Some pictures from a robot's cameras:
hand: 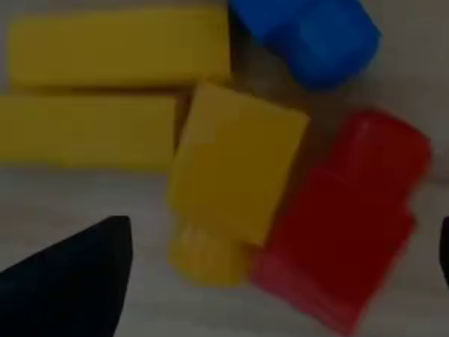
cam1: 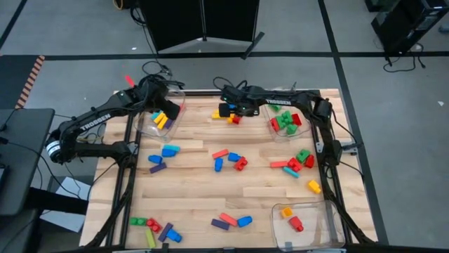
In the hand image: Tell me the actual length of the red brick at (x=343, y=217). 5.8 cm
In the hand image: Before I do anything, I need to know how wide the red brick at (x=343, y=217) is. 3.1 cm
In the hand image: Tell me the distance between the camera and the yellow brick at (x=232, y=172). 13.3 cm
